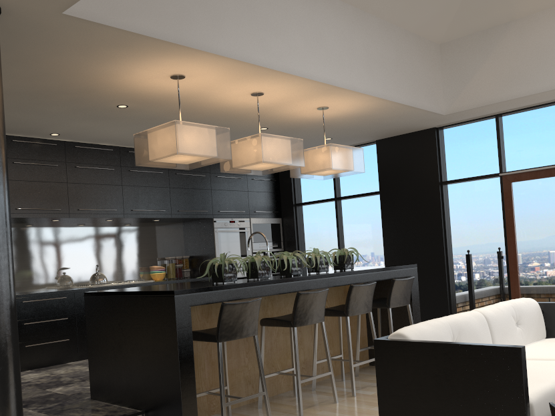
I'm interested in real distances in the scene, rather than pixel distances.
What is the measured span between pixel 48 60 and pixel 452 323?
128 inches

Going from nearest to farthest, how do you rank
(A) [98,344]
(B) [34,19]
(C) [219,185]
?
(B) [34,19], (A) [98,344], (C) [219,185]

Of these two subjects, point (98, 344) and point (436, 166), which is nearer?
point (98, 344)

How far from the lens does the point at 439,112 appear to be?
682cm

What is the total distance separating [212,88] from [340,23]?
1358mm

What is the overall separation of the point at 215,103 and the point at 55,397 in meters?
2.98

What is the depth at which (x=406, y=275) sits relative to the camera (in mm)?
5926

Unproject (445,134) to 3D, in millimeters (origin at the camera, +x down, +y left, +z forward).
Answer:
(-920, -2113, 7554)

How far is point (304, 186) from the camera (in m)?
9.12

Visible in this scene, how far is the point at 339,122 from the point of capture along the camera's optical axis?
6878 millimetres

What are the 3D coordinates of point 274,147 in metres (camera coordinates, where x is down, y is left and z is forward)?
(-0.52, 0.02, 5.13)

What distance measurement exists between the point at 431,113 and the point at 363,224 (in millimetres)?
2107

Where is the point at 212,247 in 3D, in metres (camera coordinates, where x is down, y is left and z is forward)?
(0.55, 0.91, 8.24)

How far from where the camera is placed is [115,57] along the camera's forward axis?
13.9 ft

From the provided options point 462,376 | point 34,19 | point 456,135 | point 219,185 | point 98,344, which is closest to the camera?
point 462,376

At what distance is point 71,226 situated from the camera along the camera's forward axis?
741 cm

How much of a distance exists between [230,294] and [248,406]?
1270 mm

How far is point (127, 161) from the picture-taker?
7.32 meters

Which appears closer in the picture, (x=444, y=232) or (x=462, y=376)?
(x=462, y=376)

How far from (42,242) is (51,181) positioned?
96 centimetres

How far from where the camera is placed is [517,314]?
4.21m

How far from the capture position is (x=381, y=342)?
3.20m

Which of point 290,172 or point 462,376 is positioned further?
point 290,172
